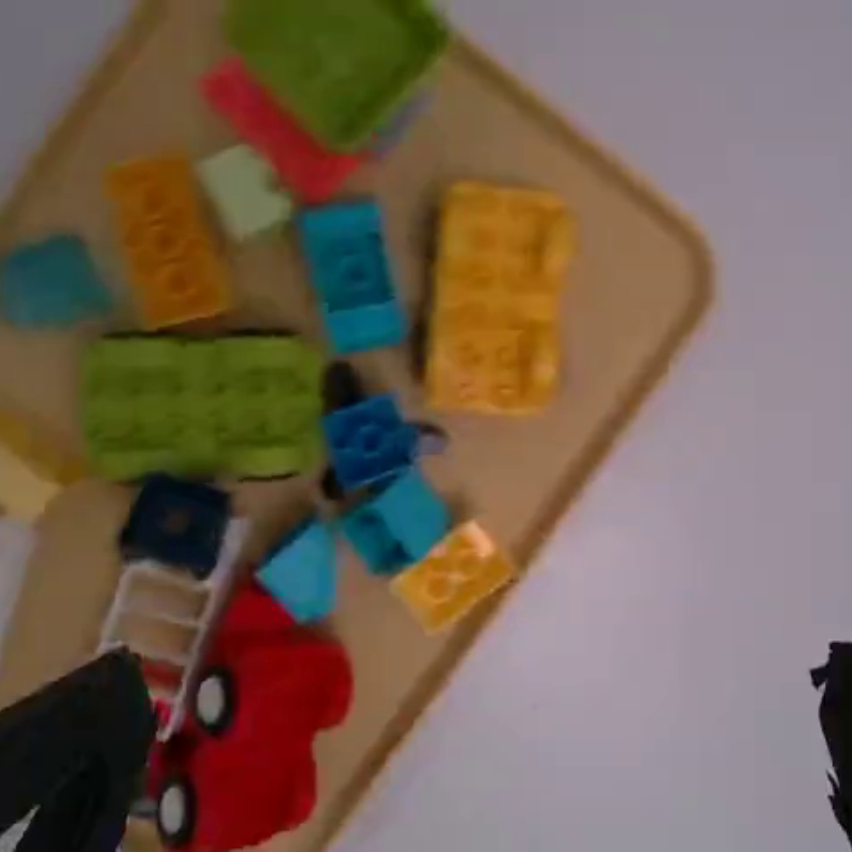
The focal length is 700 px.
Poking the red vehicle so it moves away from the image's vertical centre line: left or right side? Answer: right
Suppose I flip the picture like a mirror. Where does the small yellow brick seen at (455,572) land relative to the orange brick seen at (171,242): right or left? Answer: left
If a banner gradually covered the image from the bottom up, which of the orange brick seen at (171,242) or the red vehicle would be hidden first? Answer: the red vehicle
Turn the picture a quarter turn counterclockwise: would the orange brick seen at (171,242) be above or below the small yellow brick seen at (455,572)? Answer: below
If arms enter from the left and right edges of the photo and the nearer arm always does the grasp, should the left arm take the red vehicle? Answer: yes
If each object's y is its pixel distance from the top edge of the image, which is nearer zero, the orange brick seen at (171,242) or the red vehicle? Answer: the orange brick
